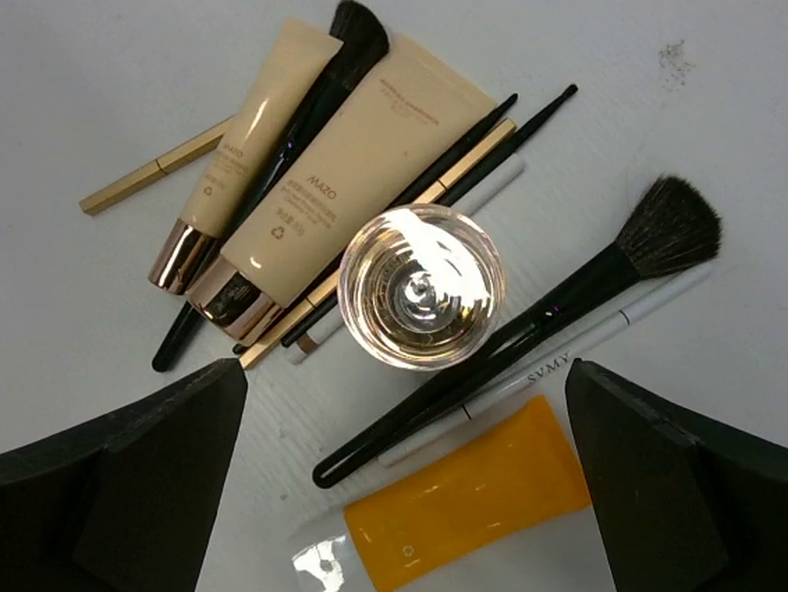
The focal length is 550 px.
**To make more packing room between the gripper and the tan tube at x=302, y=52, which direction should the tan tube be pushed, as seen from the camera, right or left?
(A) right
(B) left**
(B)

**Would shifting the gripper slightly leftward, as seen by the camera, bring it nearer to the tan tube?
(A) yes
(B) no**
(A)

